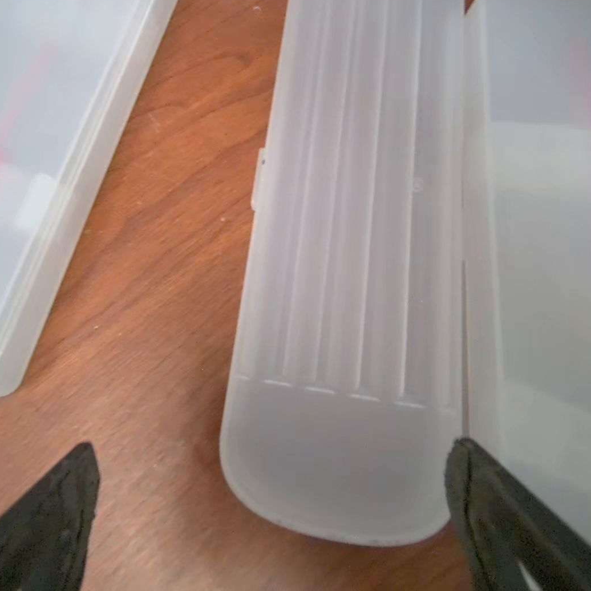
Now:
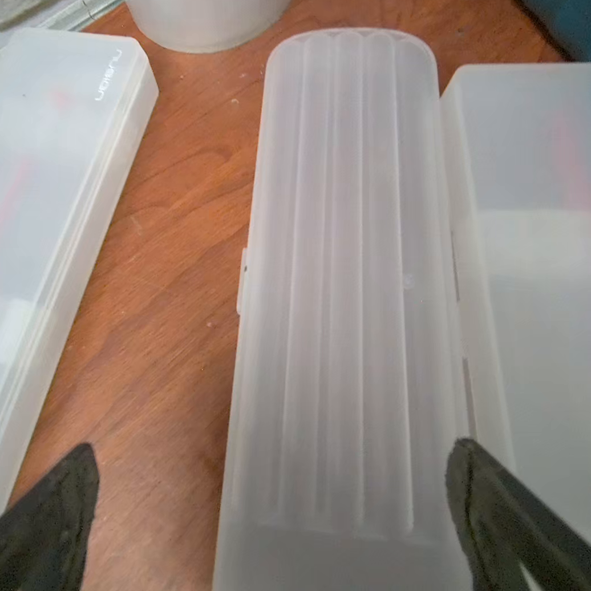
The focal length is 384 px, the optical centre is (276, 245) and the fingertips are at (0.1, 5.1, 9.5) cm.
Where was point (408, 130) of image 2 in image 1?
[430, 42]
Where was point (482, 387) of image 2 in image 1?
[477, 288]
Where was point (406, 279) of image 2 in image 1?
[416, 183]
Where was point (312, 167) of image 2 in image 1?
[334, 72]
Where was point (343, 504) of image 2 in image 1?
[342, 369]
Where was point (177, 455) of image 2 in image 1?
[189, 331]
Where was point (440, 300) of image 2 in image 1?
[446, 205]
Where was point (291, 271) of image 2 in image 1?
[307, 168]
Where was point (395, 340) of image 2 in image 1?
[401, 238]
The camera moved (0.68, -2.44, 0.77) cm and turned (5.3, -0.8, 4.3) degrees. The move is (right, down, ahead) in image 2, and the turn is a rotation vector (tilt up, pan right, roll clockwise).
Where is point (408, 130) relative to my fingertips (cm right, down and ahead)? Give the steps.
In image 1: (430, 42)
Lens distortion: small, but non-square pixels can throw off triangulation
Depth by eye ≈ 16.1 cm
Right of the camera ≈ 5.5 cm
Down from the camera ≈ -4.5 cm
From the fingertips = (right, down, depth) - fingertips = (5.5, -4.5, 16.1) - (0.1, 5.1, 9.5) = (5.4, -9.6, 6.6) cm
If I closed now, would that point be between the fingertips? no
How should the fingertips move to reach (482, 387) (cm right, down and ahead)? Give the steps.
In image 1: (477, 288)
Lens distortion: small, but non-square pixels can throw off triangulation
Depth by eye ≈ 12.6 cm
Right of the camera ≈ 6.8 cm
Down from the camera ≈ 4.3 cm
From the fingertips = (right, down, depth) - fingertips = (6.8, 4.3, 12.6) - (0.1, 5.1, 9.5) = (6.7, -0.8, 3.1) cm
If I closed now, would that point be between the fingertips? no
